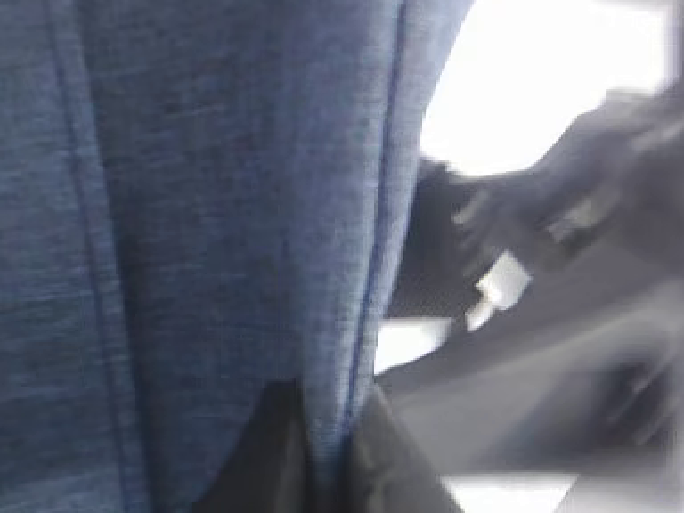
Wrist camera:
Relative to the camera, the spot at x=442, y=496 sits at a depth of 89 mm.
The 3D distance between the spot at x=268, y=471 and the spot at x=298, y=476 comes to 4 mm.
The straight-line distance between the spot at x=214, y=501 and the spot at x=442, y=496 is 23 mm.
